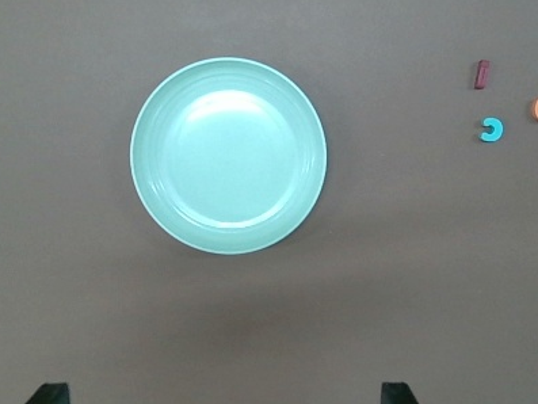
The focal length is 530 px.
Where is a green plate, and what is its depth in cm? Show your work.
Position in the image: (226, 155)
Edges: (130, 156), (327, 156)
Span in the image = 327 - 130 = 197 px
Real span ~ 19.8 cm
Distance from the camera = focal length * real span / span in the image = 530 * 19.8 / 197 = 53.3 cm
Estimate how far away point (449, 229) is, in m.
0.563
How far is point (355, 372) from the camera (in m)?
0.586
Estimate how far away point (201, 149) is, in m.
0.546
